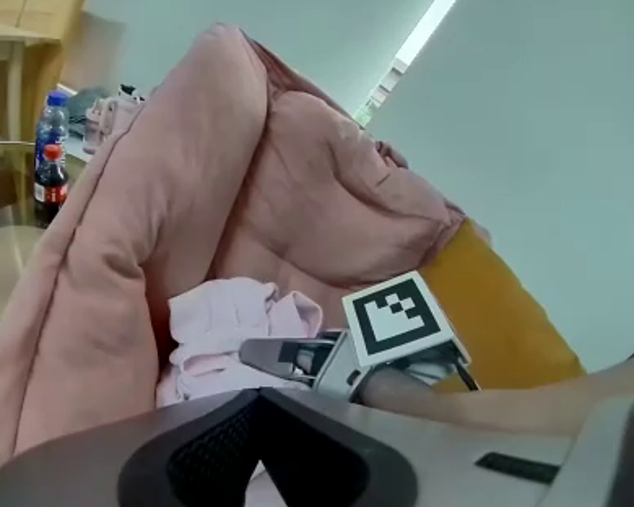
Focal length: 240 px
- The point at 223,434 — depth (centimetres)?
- From the lens, the point at 223,434 is about 6.5 cm away.
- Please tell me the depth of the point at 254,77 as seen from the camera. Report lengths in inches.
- The point at 254,77 sits 10.3 in from the camera.
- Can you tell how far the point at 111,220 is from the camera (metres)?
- The depth of the point at 111,220 is 0.142 m.
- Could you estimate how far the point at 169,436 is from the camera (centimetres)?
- The estimated depth of the point at 169,436 from the camera is 5.2 cm.
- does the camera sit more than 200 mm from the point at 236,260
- yes
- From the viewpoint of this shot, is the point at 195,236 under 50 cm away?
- yes
